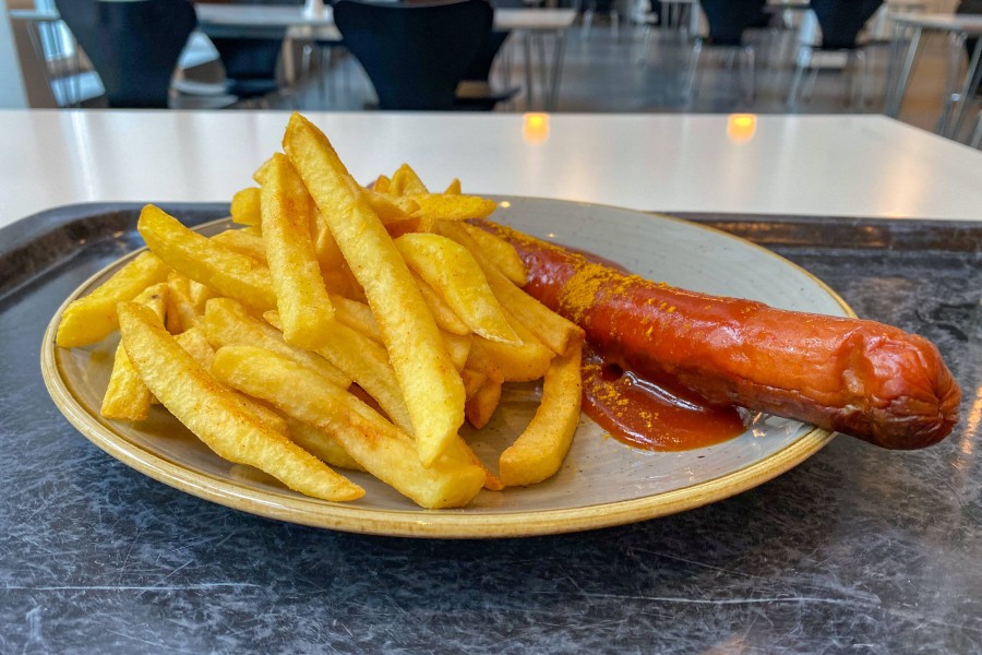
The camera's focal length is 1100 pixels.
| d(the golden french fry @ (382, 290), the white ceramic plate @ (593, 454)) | 0.086 meters |
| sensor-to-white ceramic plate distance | 0.352 meters |
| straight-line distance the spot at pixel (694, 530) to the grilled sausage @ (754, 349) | 0.056 meters |
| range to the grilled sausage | 0.330 meters |
